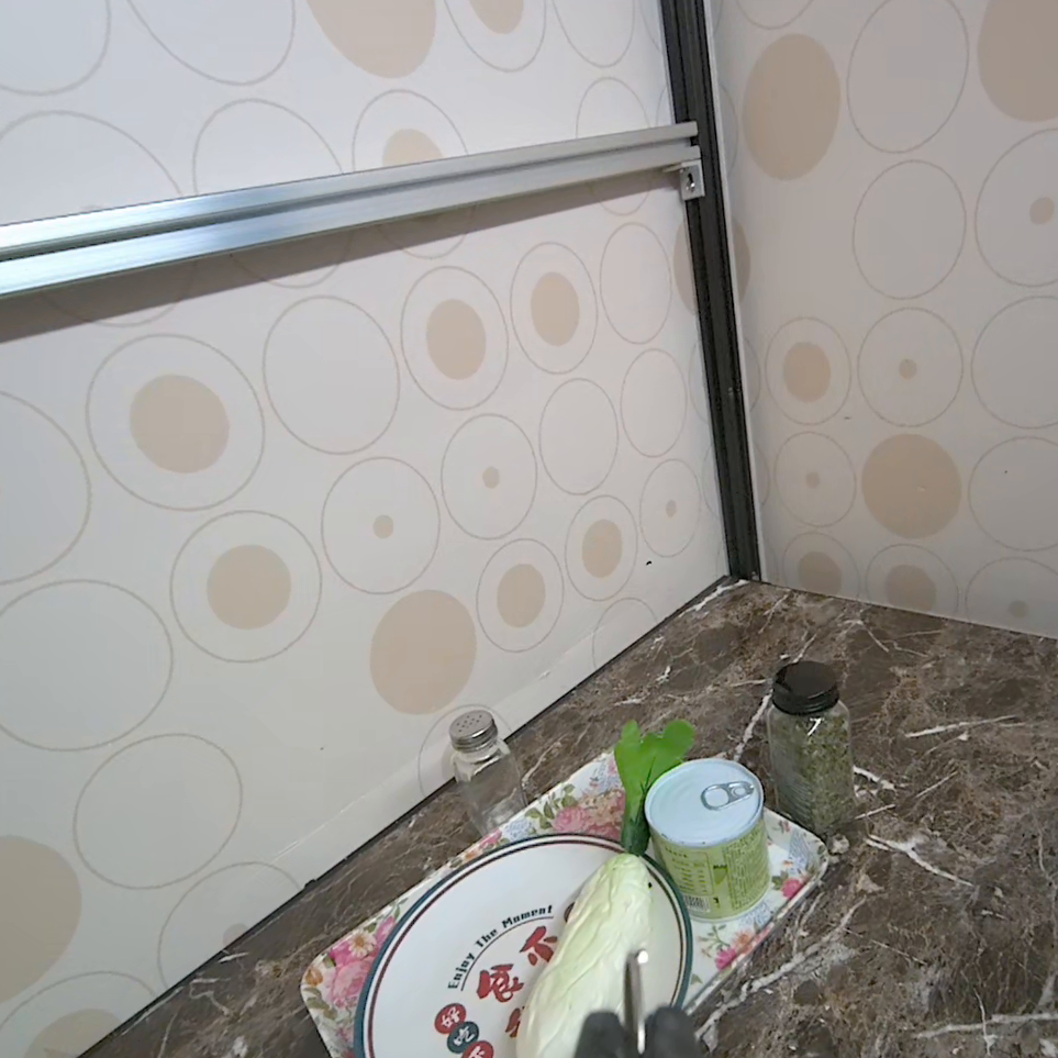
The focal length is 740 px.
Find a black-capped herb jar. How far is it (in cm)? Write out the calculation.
Position in the image: (804, 717)
Edges: (802, 662), (816, 831)
Size in the image = sqrt((816 - 802)**2 + (831 - 662)**2) = 170 px
Physical size ~ 11.1 cm
Distance = focal length * physical size / size in the image = 740 * 11.1 / 170 = 48.3 cm
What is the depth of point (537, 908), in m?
0.485
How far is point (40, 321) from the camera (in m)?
0.422
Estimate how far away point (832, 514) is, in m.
0.836
